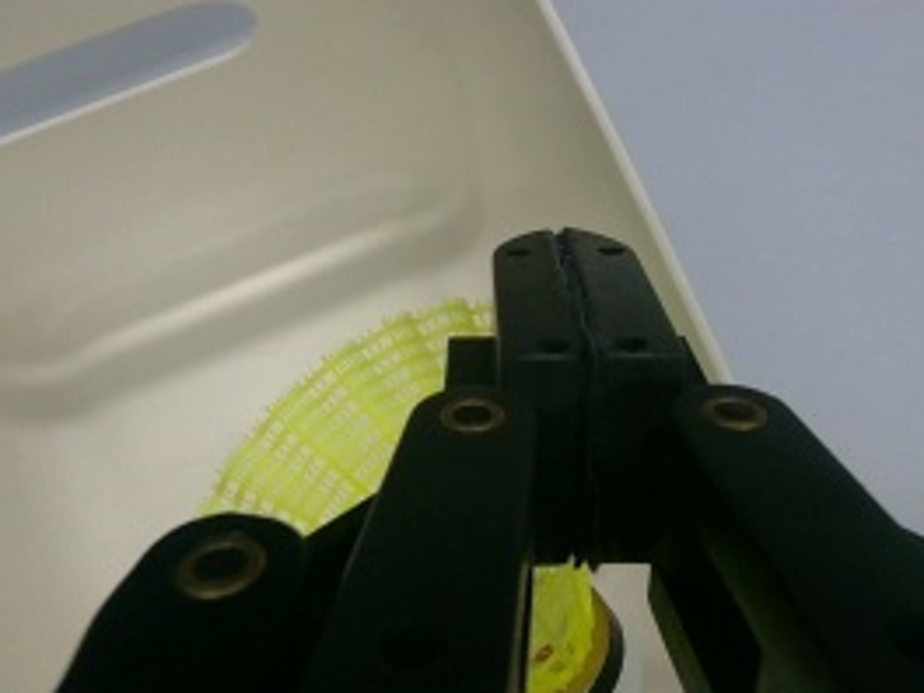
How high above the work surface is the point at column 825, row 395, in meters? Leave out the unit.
0.00
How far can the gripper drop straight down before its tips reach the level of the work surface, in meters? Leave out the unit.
0.16
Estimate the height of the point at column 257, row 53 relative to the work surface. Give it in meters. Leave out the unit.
0.09
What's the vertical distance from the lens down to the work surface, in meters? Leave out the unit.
0.27
